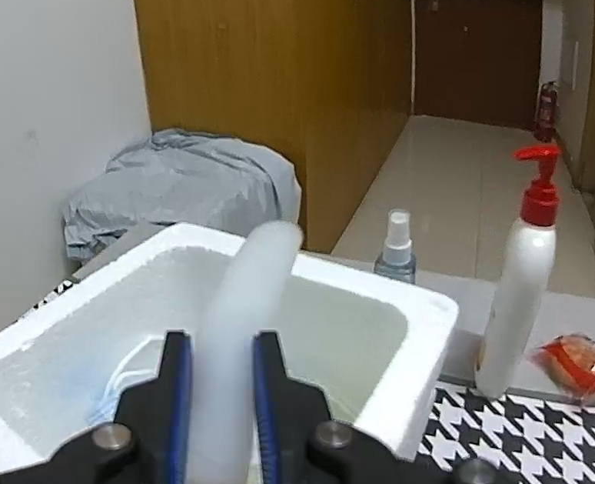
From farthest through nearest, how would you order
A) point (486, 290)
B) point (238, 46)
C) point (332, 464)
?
1. point (238, 46)
2. point (486, 290)
3. point (332, 464)

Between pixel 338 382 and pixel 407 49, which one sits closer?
pixel 338 382

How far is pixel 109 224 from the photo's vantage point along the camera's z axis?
119.9 centimetres

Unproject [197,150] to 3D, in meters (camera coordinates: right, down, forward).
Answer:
(-0.319, -0.297, 1.485)

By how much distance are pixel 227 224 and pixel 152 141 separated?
0.569 meters

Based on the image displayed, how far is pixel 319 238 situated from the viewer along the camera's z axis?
178.8cm

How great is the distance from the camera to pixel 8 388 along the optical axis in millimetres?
172

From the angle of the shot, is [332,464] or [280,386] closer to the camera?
[332,464]

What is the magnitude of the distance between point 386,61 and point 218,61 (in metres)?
1.440

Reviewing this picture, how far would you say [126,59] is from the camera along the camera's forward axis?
142.2 cm

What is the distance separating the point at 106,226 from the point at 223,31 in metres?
0.700

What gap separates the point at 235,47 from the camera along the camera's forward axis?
136.6cm

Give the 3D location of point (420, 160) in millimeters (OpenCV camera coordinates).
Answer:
(786, -504, 2892)

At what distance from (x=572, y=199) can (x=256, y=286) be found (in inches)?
109.82

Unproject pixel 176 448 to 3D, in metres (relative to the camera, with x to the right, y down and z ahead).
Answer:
(-0.020, 0.037, 0.077)

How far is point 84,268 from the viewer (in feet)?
1.730

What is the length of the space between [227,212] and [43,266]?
58.7cm

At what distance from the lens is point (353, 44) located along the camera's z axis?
6.096 ft

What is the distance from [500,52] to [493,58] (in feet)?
0.246

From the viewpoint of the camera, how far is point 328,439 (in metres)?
0.080

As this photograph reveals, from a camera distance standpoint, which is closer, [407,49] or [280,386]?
[280,386]

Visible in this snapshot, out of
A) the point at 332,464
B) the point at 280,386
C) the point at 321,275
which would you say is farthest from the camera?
the point at 321,275

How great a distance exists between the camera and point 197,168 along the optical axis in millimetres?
1397
